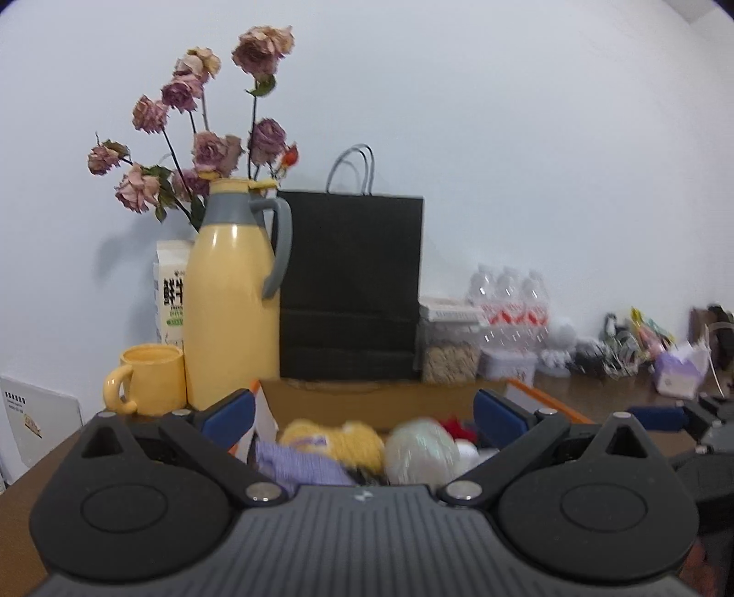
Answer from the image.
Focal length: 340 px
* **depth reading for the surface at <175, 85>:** 0.345 metres
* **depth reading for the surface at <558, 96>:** 0.651 metres
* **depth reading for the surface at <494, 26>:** 0.609 metres
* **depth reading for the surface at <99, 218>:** 0.594 metres
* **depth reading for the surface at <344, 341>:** 0.568 metres
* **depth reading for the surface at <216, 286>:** 0.394 metres
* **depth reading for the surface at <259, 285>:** 0.416 metres
